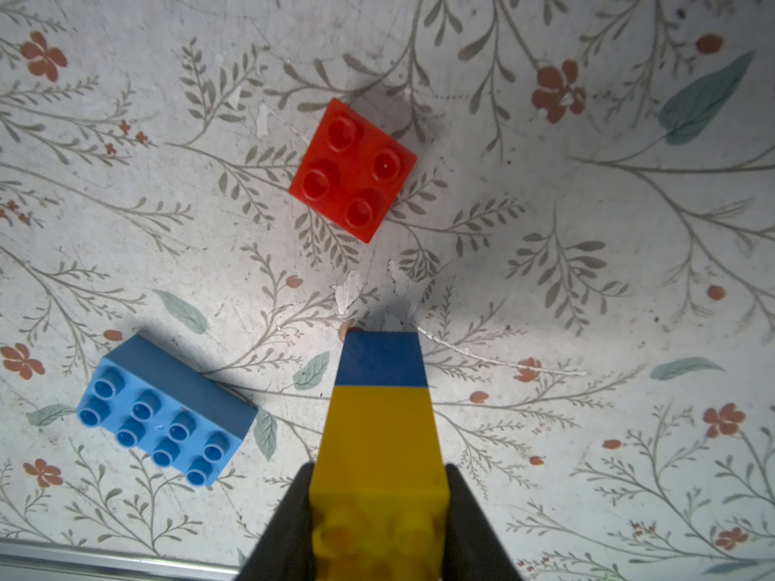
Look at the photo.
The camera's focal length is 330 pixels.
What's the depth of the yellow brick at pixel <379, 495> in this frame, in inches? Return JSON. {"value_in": 2.9}
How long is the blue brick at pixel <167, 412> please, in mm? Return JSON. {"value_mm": 62}
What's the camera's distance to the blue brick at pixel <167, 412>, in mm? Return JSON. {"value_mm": 139}
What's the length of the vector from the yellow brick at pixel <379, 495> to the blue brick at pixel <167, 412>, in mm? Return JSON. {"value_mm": 110}
